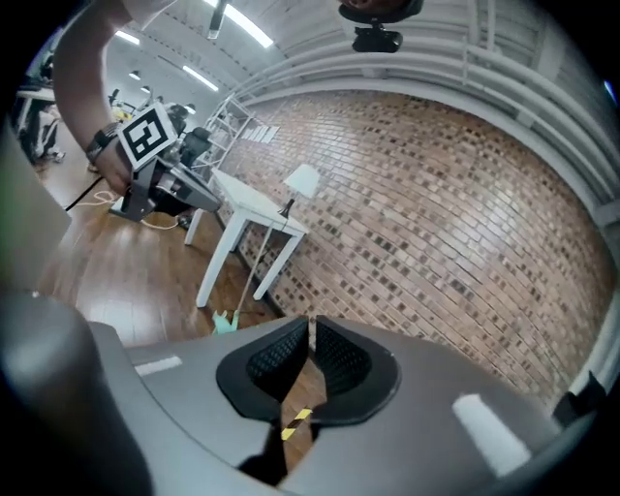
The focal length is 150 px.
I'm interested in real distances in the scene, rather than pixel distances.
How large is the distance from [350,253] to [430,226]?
52.6 centimetres

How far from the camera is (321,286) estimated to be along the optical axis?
1.006 m

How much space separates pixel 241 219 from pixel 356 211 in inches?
28.42

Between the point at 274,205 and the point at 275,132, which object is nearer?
the point at 274,205

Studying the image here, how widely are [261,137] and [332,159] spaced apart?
1.435m

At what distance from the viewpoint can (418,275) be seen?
72.0cm

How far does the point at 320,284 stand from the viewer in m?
1.013

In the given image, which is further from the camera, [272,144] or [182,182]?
[272,144]

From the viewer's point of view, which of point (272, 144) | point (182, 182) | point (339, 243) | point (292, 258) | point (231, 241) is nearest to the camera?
point (182, 182)

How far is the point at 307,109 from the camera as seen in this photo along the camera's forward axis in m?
1.426

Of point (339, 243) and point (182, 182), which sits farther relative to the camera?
point (339, 243)

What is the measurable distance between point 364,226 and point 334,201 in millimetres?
304

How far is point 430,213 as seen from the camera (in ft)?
2.375

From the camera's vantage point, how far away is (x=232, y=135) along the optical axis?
226.9 cm

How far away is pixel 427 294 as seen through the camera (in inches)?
26.62

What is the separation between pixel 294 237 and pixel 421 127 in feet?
4.346

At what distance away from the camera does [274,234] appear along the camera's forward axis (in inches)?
51.16

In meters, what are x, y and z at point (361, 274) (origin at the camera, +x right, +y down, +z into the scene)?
(0.312, 0.196, 0.885)

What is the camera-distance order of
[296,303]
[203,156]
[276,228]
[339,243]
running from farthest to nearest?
[203,156]
[296,303]
[339,243]
[276,228]

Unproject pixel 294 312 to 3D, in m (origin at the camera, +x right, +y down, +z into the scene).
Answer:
(-0.138, 0.539, 1.076)

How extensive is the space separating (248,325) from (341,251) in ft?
2.768

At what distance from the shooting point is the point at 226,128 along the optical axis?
222.3cm

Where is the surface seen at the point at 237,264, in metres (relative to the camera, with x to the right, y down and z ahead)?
(-0.788, 0.224, 1.432)

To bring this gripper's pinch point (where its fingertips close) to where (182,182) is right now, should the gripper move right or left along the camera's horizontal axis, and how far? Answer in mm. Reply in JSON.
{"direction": "left", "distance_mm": 174}

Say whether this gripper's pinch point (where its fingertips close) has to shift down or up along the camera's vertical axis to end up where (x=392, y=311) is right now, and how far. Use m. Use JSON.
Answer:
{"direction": "down", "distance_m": 0.349}

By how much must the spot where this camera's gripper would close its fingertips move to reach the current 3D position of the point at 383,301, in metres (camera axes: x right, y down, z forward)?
(0.431, 0.297, 0.687)

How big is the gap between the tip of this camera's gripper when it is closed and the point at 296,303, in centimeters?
106.3
